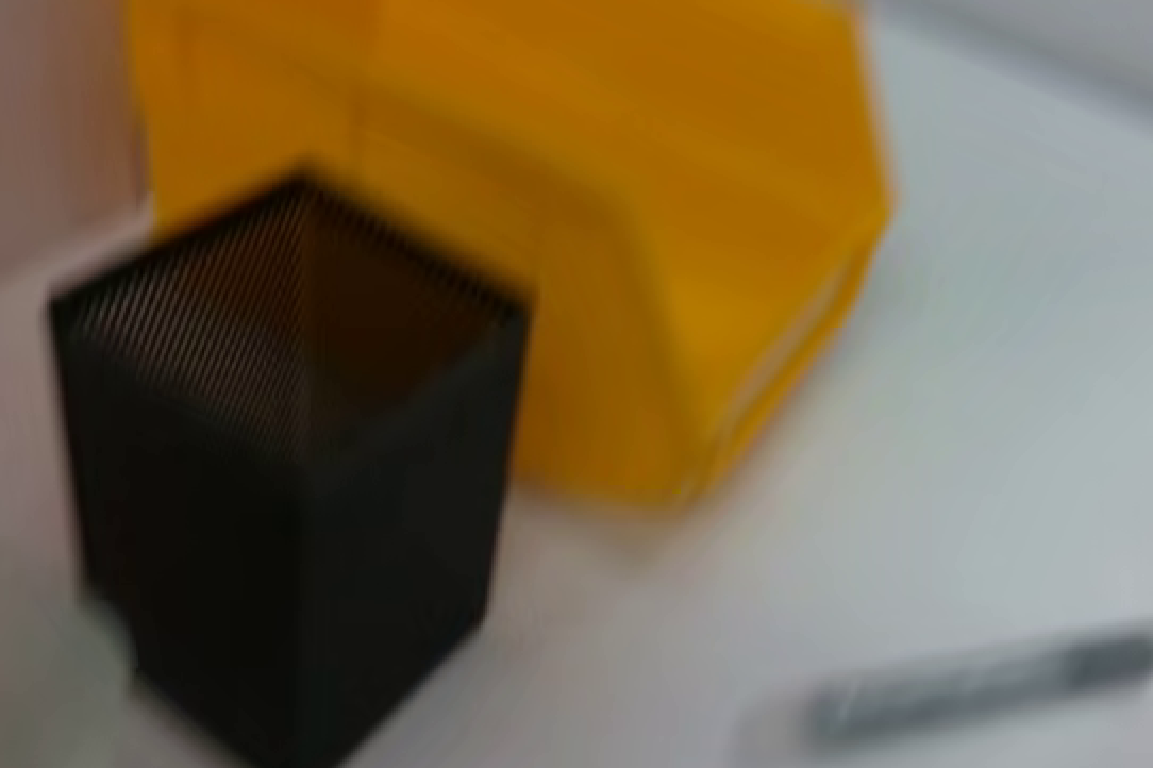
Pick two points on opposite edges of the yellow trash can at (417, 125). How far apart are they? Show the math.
True span ≈ 25.1 cm
Opposite edges: (127, 3), (848, 308)
Span in the image = sqrt((848 - 127)^2 + (308 - 3)^2) = 783 px
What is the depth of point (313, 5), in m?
0.472
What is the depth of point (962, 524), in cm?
44.3
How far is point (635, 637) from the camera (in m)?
0.379
